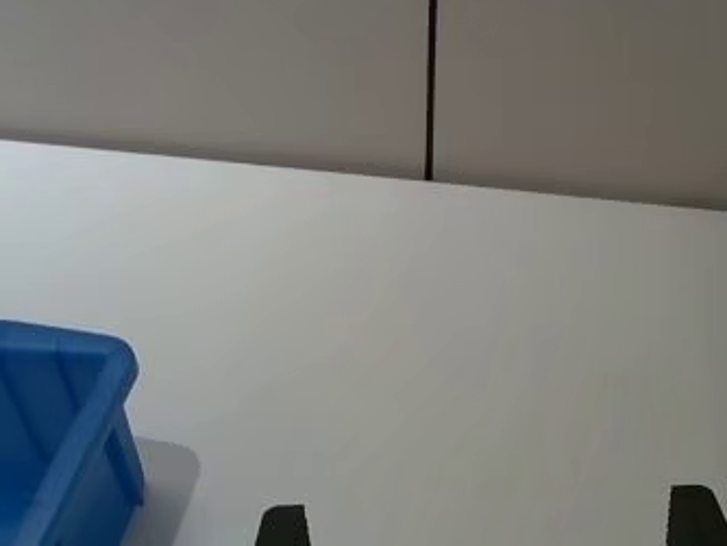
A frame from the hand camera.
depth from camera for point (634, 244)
Roughly 472 mm.
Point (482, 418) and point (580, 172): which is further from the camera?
Point (580, 172).
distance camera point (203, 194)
Roughly 521 mm.
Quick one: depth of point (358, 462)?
Roughly 367 mm.
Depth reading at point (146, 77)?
Roughly 532 mm.
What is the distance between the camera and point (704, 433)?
Roughly 368 mm.
